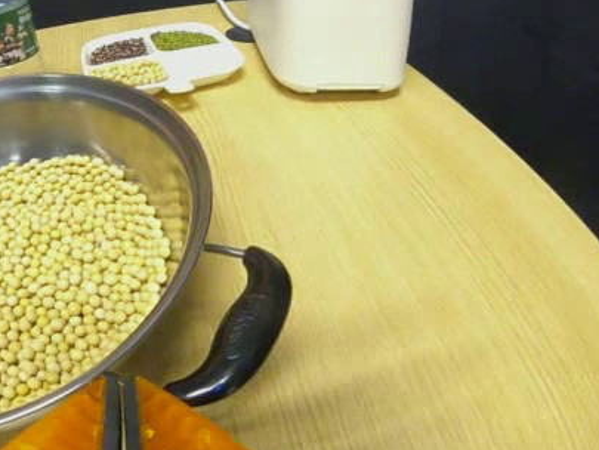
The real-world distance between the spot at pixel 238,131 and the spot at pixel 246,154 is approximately 3.6 cm.
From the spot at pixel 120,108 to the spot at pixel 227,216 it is 9.8 cm.
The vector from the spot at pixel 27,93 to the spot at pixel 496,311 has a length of 32.4 cm.
